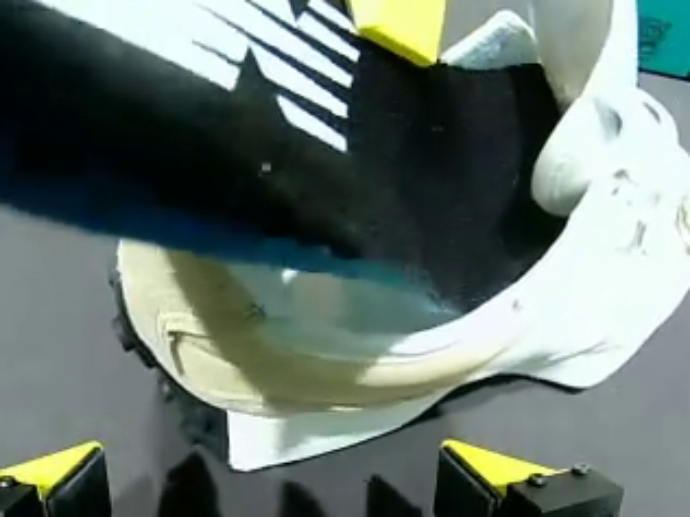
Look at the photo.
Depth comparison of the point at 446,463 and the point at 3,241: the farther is the point at 3,241.
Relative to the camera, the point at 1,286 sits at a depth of 188 mm.
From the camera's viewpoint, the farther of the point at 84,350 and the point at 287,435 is the point at 84,350.
